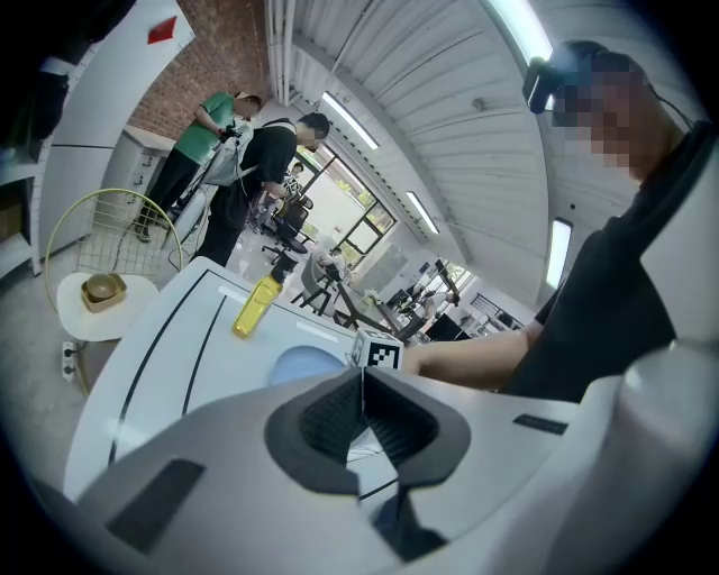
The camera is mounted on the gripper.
Give me the direct distance from the yellow bottle at pixel (257, 306) to the spot at (473, 261). Tell me briefly. -> Approximately 4.57 metres.
What is the distance between the camera and the yellow bottle at pixel (257, 306)? Tell me briefly. -> Its depth is about 0.30 metres.
Give the depth of the spot at (516, 289) relative to the camera. Tell me briefly. -> I'd say 2.90 metres.
Estimate the distance that separates the spot at (516, 289) and the spot at (352, 228). Tell me briefly. -> It's about 4.04 metres.
